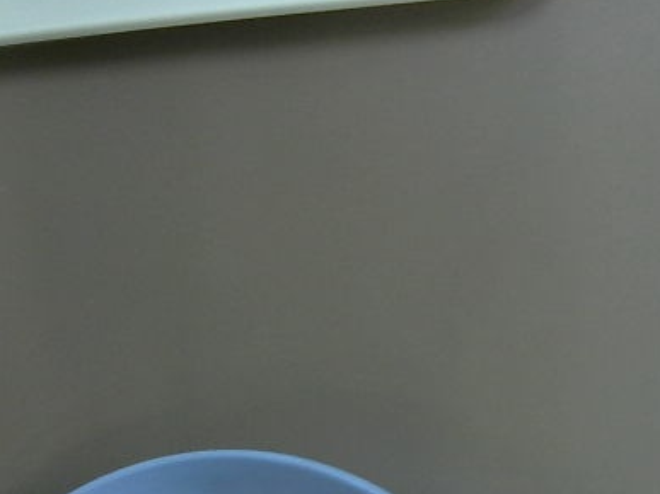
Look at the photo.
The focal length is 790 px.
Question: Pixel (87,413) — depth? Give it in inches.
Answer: 12.3 inches.

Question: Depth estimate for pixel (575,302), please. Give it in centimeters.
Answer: 28.2 centimeters.

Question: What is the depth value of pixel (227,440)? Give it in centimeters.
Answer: 30.0 centimeters.

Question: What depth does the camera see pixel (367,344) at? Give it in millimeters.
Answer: 295 millimeters.

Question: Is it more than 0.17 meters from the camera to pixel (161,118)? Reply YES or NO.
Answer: YES.

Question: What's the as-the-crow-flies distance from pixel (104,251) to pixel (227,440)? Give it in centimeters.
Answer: 8.9 centimeters.

